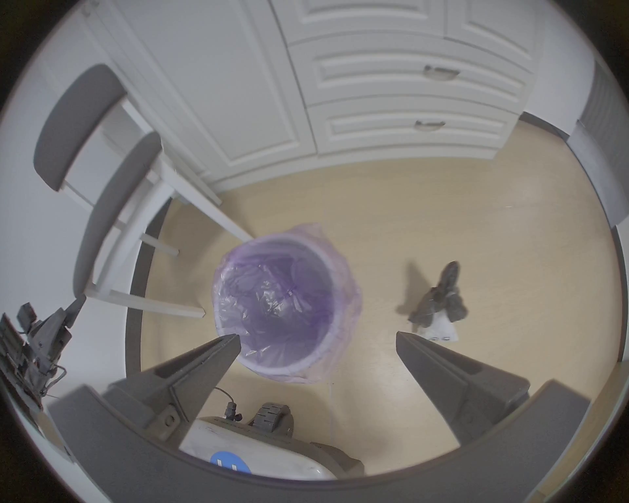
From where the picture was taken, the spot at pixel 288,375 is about 21.1 centimeters away.
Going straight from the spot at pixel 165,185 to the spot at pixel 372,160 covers 67.2 centimeters.
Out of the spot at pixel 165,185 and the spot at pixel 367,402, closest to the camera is the spot at pixel 165,185.
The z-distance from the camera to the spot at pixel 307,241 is 27.4 centimeters.
